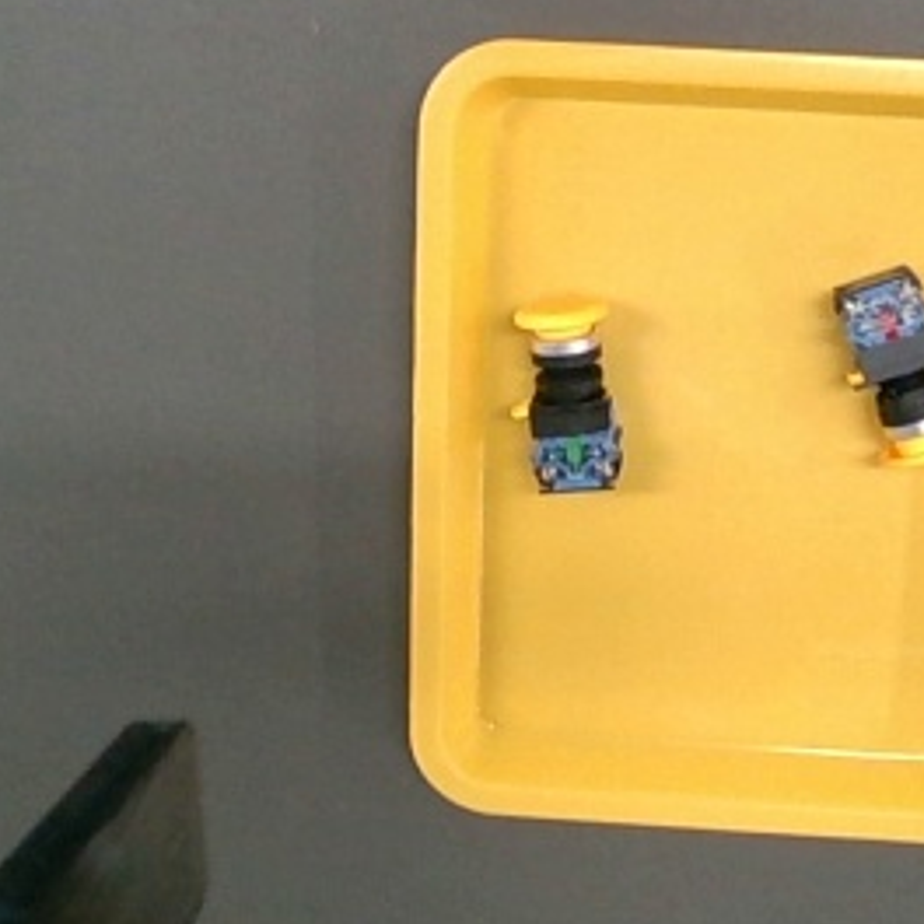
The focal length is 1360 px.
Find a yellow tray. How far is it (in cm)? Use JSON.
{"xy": [778, 635], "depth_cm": 59.8}
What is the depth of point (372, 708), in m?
0.615
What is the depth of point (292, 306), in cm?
58.8
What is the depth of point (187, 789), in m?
0.149
